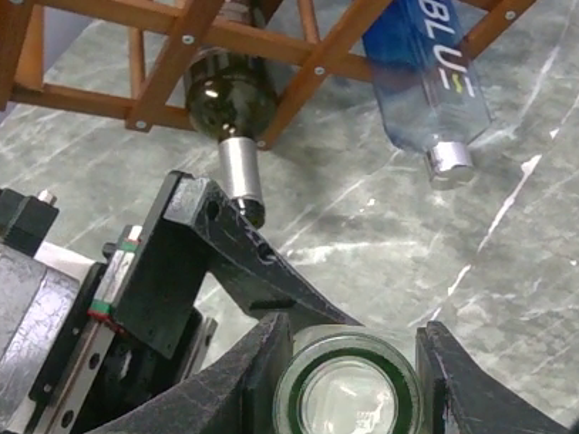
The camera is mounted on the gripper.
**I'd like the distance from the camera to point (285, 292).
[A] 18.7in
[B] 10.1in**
[B] 10.1in

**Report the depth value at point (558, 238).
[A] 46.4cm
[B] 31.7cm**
[A] 46.4cm

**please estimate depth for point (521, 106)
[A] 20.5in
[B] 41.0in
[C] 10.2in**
[A] 20.5in

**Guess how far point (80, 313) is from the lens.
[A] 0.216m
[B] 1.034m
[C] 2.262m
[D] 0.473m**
[A] 0.216m

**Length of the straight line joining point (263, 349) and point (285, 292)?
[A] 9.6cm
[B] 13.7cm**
[B] 13.7cm

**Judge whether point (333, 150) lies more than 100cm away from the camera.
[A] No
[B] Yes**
[A] No

